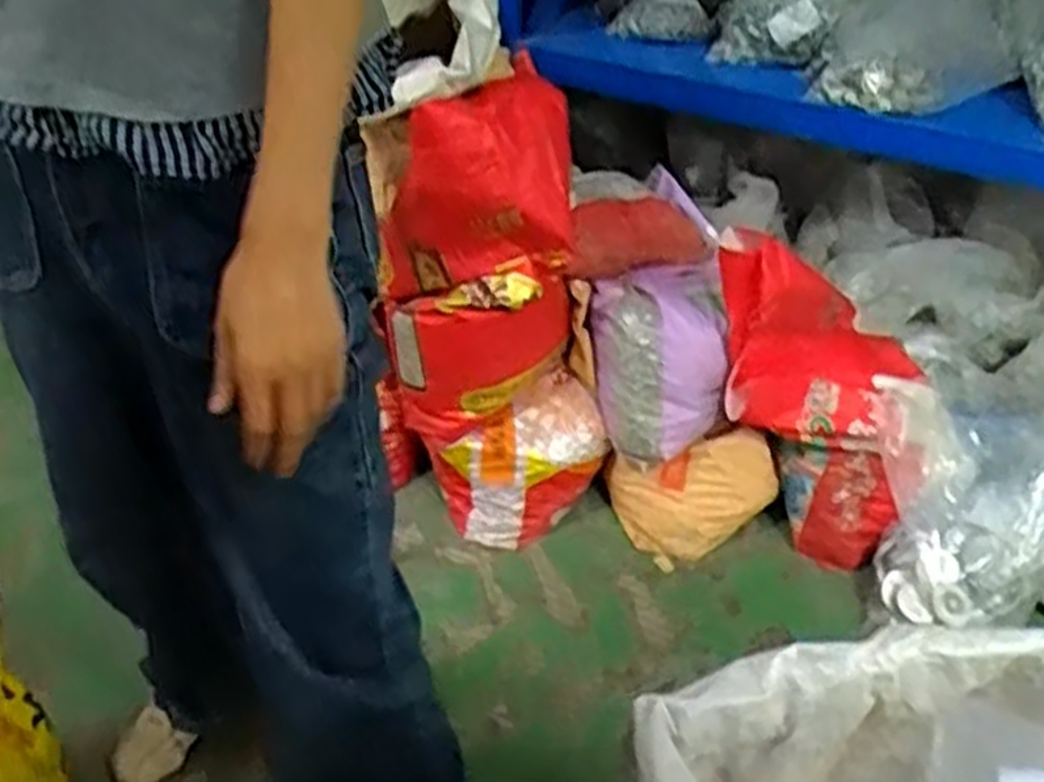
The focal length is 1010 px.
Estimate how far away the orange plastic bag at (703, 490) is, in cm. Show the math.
Edges: (616, 516), (779, 481)
Physical size ≈ 24.6 cm
Size in pixels = √((779 - 616)² + (516 - 481)²) = 167 px
Depth = focal length · physical size / size in pixels = 1010 · 24.6 / 167 = 148.8 cm
